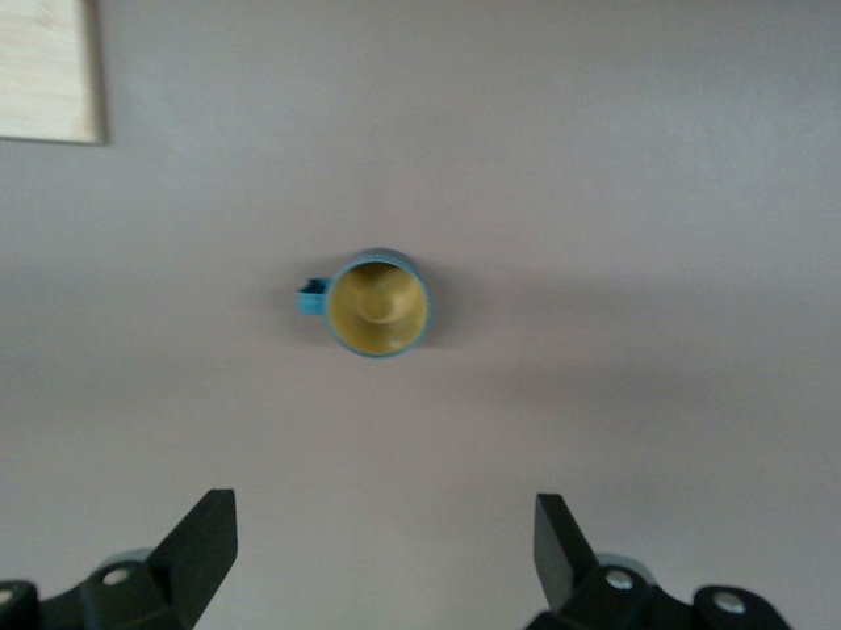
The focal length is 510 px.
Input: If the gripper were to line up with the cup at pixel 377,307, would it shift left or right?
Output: My answer: left.
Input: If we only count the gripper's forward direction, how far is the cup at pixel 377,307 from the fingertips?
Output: 335 millimeters in the pointing direction.
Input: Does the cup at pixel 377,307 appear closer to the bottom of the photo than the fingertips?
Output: No.
